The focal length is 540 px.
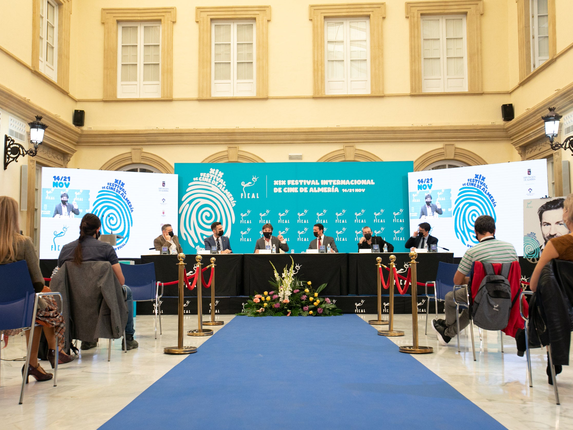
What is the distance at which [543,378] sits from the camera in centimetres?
384

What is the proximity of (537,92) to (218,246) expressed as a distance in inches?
259

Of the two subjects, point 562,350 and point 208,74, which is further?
point 208,74

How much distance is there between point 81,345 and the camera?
16.7ft

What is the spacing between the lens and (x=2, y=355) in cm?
482

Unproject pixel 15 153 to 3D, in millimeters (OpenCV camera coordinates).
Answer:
(-4428, -997, 8767)

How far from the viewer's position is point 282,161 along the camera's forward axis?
11.4 meters

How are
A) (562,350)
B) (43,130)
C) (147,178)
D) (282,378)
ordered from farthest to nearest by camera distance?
1. (147,178)
2. (43,130)
3. (282,378)
4. (562,350)

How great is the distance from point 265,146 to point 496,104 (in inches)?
195

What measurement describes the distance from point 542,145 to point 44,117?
9242 millimetres

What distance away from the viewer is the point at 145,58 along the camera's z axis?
1193 centimetres

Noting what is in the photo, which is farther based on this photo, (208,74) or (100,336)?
(208,74)

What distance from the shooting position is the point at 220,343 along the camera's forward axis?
5.38 metres

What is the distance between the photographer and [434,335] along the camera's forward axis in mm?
5911

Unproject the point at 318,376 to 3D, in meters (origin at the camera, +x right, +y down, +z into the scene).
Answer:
(0.23, 1.16, 3.88)

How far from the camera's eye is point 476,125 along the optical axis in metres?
11.4

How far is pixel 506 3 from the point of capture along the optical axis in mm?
11535

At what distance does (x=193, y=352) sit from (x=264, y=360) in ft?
2.57

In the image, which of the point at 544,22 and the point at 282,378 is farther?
the point at 544,22

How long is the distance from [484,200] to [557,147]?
1.64 metres

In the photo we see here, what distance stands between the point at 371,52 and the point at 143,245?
6.29 m

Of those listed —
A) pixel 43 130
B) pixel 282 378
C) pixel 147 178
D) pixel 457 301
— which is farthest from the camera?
pixel 147 178

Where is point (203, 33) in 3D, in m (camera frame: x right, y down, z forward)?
(-1.81, -3.95, 11.74)
